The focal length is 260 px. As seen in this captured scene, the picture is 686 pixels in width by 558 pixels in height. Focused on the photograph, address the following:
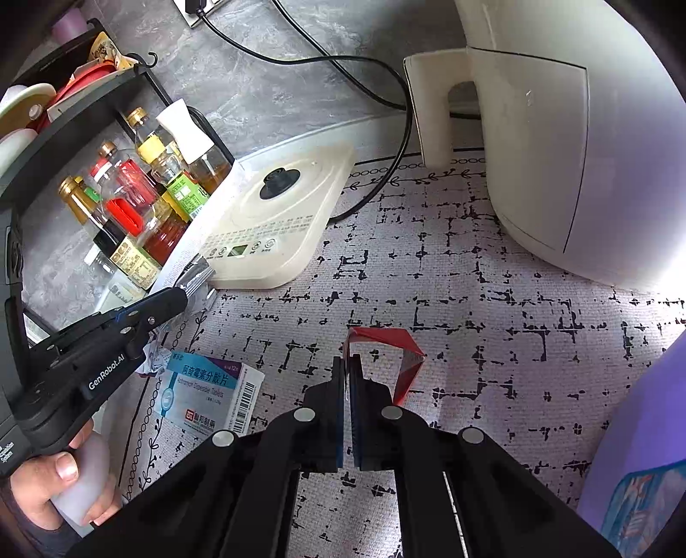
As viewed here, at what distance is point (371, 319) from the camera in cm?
17.7

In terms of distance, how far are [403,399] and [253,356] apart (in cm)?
12.3

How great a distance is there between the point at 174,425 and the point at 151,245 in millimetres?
244

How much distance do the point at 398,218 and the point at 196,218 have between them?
11.14 inches

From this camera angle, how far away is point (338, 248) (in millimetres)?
230

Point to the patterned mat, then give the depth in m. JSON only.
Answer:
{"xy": [493, 344], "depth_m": 0.134}

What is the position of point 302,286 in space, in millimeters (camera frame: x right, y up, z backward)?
(-34, 7, -221)

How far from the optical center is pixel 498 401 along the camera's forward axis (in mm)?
115

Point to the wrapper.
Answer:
[200,279]

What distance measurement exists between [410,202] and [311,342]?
0.15m

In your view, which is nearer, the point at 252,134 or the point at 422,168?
the point at 422,168

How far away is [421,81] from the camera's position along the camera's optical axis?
14.5cm

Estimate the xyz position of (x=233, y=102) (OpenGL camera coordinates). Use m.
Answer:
(-0.163, 0.285, -0.290)

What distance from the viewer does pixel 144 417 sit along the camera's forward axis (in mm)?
208

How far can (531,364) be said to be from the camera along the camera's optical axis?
0.12 metres

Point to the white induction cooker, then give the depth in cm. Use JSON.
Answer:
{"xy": [275, 223], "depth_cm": 24.5}

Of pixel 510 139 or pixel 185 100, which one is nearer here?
pixel 510 139

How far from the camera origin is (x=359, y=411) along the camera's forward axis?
0.08 m

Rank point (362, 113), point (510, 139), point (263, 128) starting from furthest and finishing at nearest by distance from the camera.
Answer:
point (263, 128)
point (362, 113)
point (510, 139)

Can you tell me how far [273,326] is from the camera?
8.22 inches
